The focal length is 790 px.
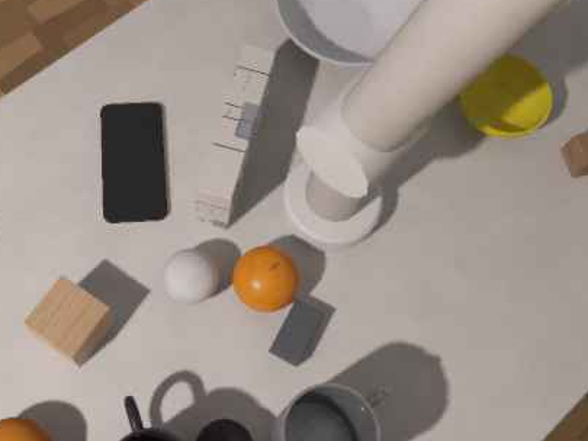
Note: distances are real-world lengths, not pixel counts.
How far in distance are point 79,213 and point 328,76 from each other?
333mm

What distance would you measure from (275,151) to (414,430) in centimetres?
33.4

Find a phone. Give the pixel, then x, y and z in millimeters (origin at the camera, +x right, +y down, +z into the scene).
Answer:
(132, 163), at (-177, -63, 858)

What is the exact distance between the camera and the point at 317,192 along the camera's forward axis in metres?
0.79

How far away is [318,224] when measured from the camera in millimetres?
832

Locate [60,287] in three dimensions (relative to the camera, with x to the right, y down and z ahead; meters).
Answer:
(-0.225, 0.065, 0.750)

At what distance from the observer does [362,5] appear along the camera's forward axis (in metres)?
0.97

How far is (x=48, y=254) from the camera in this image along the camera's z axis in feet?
2.69

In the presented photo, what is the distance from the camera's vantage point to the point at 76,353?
0.74 m

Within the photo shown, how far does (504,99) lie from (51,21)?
3.677ft

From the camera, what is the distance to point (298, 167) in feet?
2.79

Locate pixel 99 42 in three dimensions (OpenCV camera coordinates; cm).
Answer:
(-22.9, -20.9, 91.4)

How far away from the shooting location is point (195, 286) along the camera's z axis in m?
0.78

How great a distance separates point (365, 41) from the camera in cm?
95.5
